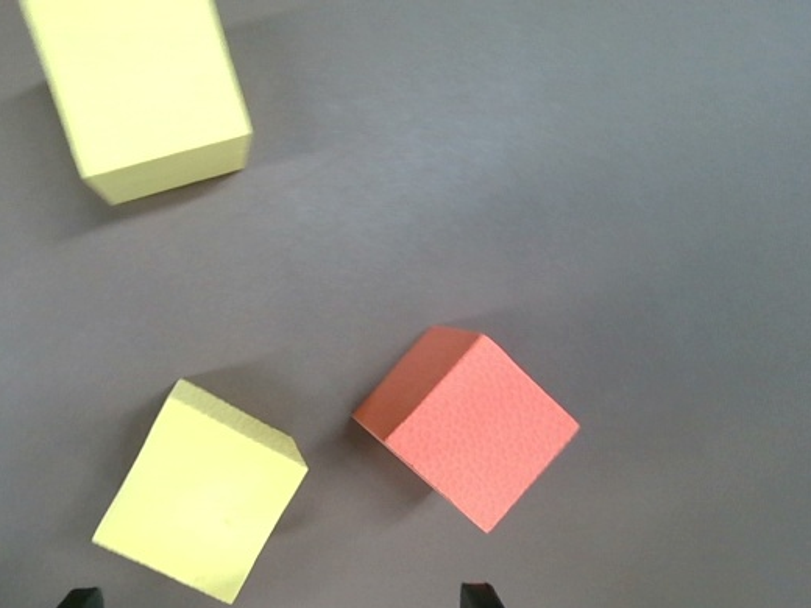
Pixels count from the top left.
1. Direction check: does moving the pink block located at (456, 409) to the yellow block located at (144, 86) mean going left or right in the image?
Left
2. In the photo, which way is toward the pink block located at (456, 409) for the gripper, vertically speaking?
Up
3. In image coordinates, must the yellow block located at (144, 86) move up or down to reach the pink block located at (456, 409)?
Down
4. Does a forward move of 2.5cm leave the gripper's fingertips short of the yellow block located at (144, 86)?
Yes
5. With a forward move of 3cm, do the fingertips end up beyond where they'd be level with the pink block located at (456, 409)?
No
